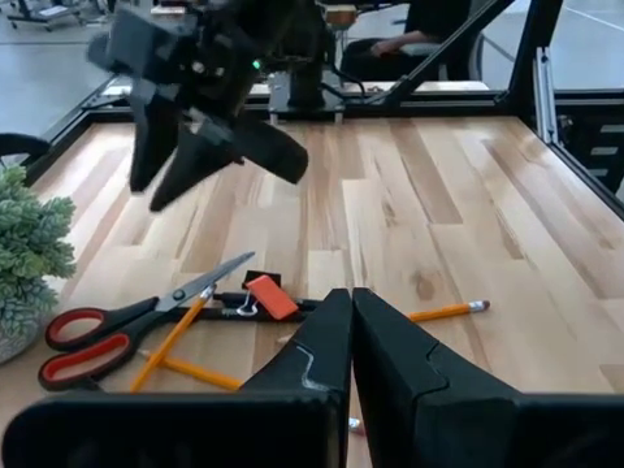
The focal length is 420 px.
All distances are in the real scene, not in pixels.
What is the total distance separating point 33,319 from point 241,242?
0.655 ft

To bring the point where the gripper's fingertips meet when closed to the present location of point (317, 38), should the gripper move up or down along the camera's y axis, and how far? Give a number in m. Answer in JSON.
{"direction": "up", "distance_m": 0.162}

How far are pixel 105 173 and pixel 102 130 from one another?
0.15 meters

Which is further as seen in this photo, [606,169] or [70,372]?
[606,169]

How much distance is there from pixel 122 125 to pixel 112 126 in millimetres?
16

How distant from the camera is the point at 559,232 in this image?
45.5cm

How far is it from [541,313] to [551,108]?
0.42 metres

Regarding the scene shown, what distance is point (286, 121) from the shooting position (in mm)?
703

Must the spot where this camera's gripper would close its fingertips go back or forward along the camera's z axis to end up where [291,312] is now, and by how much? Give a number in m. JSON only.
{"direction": "forward", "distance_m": 0.248}

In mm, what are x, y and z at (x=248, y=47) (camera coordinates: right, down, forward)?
(-38, -114, 259)

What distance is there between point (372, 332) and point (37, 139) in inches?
25.63

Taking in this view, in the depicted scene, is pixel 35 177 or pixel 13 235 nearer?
pixel 13 235

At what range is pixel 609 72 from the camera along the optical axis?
3.01 m

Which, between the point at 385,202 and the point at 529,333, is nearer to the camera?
the point at 529,333

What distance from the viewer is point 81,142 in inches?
25.84

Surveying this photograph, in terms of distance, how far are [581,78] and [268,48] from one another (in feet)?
11.33

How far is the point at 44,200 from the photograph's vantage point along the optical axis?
20.63 inches

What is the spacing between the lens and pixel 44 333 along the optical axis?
1.133ft

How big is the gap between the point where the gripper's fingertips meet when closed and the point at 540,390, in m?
0.27

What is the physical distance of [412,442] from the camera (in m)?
0.06

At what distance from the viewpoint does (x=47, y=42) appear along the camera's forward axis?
4.30 metres

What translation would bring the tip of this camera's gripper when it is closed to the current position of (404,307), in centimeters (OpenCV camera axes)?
(7.1, 4.5, 26.3)

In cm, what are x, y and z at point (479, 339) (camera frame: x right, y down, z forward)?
(13.7, 8.7, 34.1)

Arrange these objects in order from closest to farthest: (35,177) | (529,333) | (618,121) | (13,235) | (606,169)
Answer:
(13,235), (529,333), (35,177), (618,121), (606,169)

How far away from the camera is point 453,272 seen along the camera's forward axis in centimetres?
40.7

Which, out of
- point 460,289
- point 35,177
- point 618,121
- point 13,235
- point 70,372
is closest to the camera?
point 13,235

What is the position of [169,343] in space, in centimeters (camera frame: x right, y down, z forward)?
(-11.4, 8.8, 33.8)
